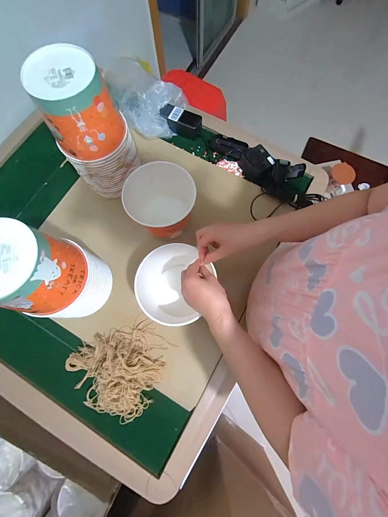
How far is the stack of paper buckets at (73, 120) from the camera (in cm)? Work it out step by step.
Edges: (40, 47), (120, 196)
Real size ~ 38.3 cm
Size in pixels = sqrt((120 - 40)**2 + (196 - 47)**2) = 169 px
Focal length ~ 220 px
Depth = focal length * real size / size in pixels = 220 * 38.3 / 169 = 49.9 cm
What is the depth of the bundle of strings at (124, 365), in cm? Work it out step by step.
Edges: (84, 403), (164, 339)
Real size ~ 23.1 cm
Size in pixels = sqrt((164 - 84)**2 + (403 - 339)**2) = 102 px
Depth = focal length * real size / size in pixels = 220 * 23.1 / 102 = 49.8 cm
